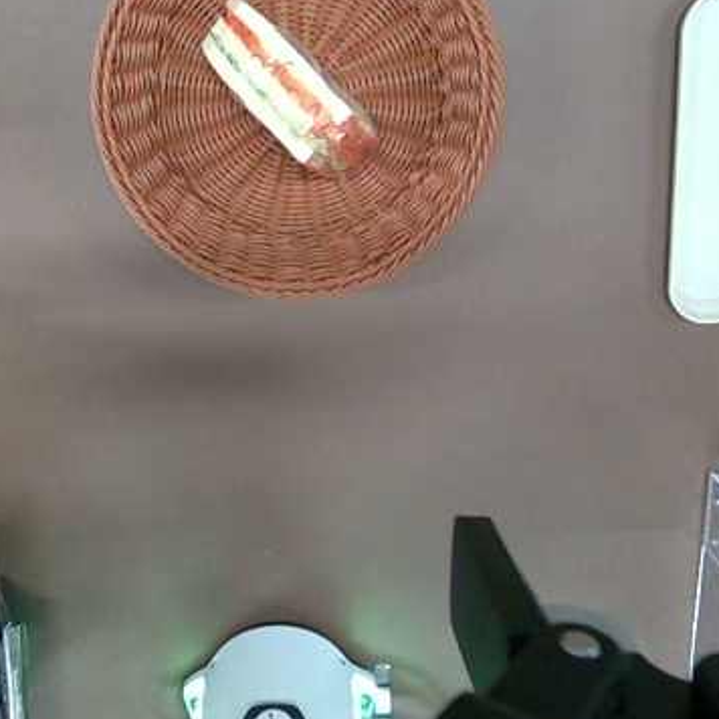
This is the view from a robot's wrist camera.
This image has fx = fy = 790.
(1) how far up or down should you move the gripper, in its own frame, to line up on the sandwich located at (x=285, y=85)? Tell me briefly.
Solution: Roughly 0.117 metres up.
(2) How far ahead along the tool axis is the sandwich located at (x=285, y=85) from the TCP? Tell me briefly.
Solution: 0.370 metres more.
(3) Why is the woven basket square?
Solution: The woven basket is actually round, not square.
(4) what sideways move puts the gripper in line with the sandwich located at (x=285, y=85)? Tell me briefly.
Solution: Best guess: 0.014 metres right.
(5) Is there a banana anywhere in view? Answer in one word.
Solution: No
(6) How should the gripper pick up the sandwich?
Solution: Grip it gently across its narrow sides so the soft bread and filling don't get squashed.
